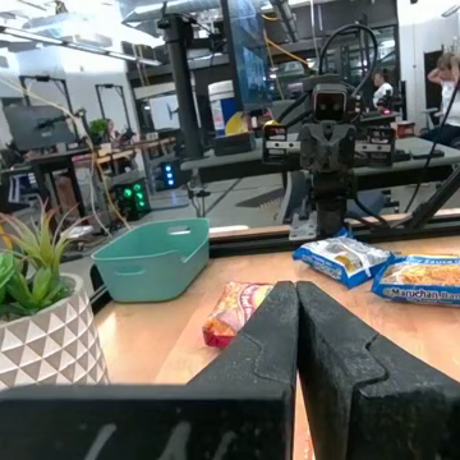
Does the potted green plant located at 0,312 appear on the left or right relative to the tool tip? Answer: left
Can you confirm the blue-and-white plastic Maruchan noodle packet located at 444,280 lies to the right of the end effector? Write 1 for yes and 0 for no. Answer: 1
How far in front of the end effector tip, along its axis, is the blue-and-white plastic Maruchan noodle packet located at 444,280 in centimetres? Don't use digits. Answer: thirty-three centimetres
What vertical jog, in the gripper's own frame, puts the fingertips in line with the potted green plant located at 0,312 in centimetres? Don't use digits. Answer: down twelve centimetres
